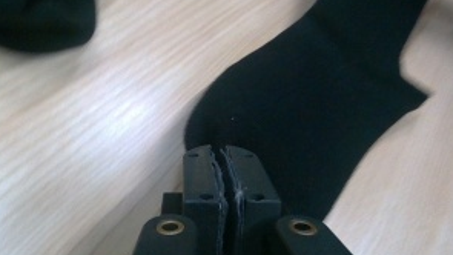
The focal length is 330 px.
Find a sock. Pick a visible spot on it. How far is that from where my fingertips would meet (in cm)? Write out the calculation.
Where the fingertips would meet: at (214, 186), depth ~ 11.4 cm
Sock: at (301, 105), depth ~ 17.6 cm
Ahead = object depth - fingertip depth = 17.6 - 11.4 = 6.2 cm
Right of the fingertips ~ 5.2 cm
Down from the fingertips ~ -3.9 cm
Total distance = sqrt(ahead**2 + right**2 + down**2) = sqrt(6.2**2 + 5.2**2 + (-3.9)**2) = 9.0 cm
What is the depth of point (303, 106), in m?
0.176
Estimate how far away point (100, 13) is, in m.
0.188
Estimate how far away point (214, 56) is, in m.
0.192
